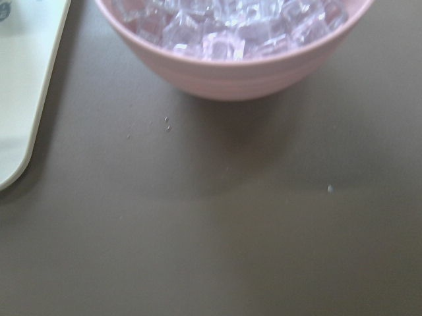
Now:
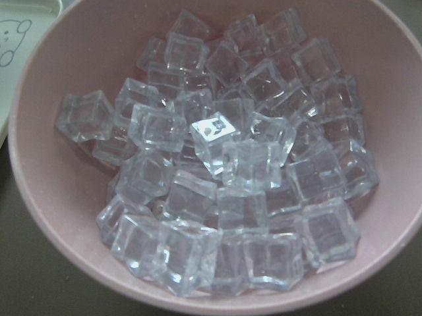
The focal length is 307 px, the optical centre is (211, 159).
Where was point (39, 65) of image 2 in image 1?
out of view
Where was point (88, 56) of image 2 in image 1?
out of view
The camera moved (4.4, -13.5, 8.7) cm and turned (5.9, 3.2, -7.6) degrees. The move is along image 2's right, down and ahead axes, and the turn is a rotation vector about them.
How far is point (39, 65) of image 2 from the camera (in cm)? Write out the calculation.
Match in image 1: out of view, so can't triangulate
Estimated depth ≈ 16.4 cm
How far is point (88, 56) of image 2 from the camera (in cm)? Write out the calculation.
Match in image 1: out of view, so can't triangulate
Estimated depth ≈ 19.0 cm
